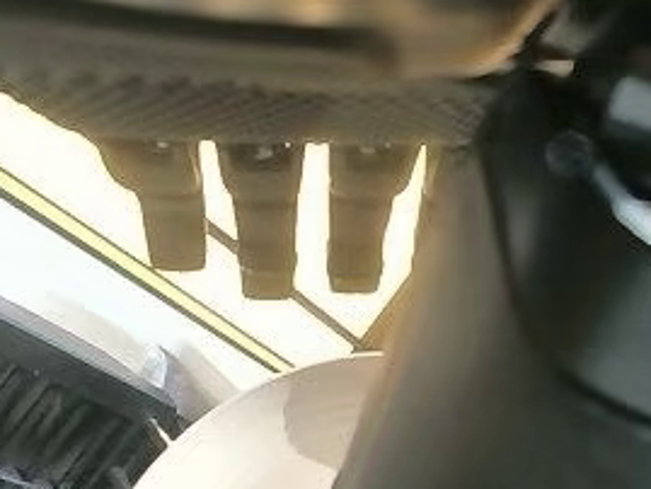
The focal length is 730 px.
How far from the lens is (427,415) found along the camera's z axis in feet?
0.231

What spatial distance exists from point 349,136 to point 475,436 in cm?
3.7

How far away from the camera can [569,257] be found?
59mm

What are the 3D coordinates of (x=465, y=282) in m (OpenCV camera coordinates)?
(0.013, 0.004, 0.067)

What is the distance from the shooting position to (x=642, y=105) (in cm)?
5.9

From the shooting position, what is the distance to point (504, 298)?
6.3 cm

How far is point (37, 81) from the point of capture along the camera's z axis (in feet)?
0.238

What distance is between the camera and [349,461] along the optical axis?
0.082 meters

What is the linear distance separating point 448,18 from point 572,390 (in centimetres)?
3.2

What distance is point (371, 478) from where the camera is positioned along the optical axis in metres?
0.076

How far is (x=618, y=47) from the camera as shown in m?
0.060

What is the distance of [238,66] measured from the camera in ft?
0.228

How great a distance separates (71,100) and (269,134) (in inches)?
0.86

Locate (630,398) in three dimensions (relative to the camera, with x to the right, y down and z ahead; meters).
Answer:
(0.025, 0.013, 0.059)

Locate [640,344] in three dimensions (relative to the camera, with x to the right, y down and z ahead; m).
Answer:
(0.025, 0.008, 0.058)

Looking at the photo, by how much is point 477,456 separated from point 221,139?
47 mm
